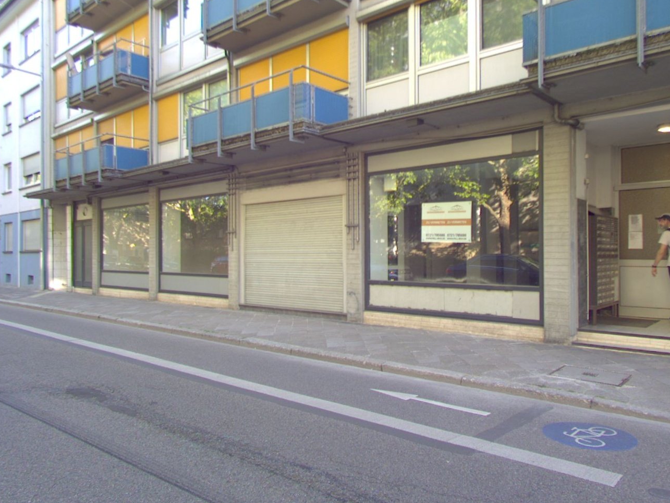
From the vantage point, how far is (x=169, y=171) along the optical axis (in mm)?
13924

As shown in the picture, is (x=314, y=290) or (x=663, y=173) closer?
(x=663, y=173)

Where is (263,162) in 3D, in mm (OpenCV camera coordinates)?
(-1705, -2079, 12402)

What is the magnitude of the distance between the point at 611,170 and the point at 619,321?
2.73 meters

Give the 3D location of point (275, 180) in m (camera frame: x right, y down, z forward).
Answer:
(-1.40, -1.62, 12.25)

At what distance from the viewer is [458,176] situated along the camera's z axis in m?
10.5

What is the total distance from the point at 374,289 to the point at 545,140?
4.18 m

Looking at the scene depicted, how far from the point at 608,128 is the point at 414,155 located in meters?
3.22

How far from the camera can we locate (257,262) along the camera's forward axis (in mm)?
12685

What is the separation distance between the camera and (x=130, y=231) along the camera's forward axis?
1932cm

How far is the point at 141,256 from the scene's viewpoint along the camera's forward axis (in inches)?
772

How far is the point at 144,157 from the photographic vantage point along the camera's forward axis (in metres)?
15.7

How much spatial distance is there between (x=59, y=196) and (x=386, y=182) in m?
14.5

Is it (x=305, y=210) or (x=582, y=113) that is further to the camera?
(x=305, y=210)

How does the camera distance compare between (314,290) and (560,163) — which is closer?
(560,163)

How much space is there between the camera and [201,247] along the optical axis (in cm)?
2160

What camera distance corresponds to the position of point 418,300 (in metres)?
9.64

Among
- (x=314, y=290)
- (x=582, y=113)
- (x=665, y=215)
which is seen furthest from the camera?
(x=314, y=290)

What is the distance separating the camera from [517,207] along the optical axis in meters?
16.2

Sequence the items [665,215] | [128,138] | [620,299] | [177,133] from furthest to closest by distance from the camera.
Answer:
[128,138]
[177,133]
[620,299]
[665,215]

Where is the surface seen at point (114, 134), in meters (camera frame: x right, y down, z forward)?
(-7.48, -3.86, 17.65)

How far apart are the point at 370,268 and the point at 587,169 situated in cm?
428

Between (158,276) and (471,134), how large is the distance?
10.7 metres
